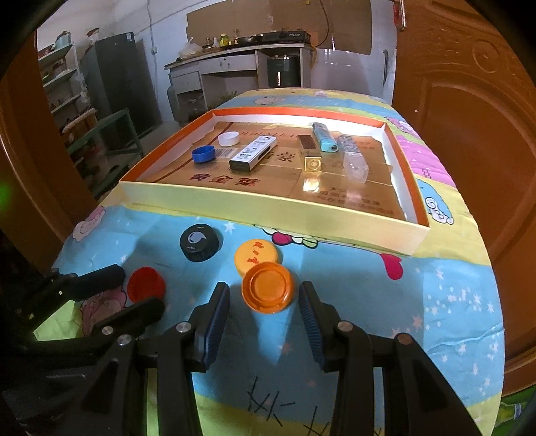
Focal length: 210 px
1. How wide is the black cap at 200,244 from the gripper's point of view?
2.9 centimetres
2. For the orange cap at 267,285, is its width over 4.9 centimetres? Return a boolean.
false
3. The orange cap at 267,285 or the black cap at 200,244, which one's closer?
the orange cap
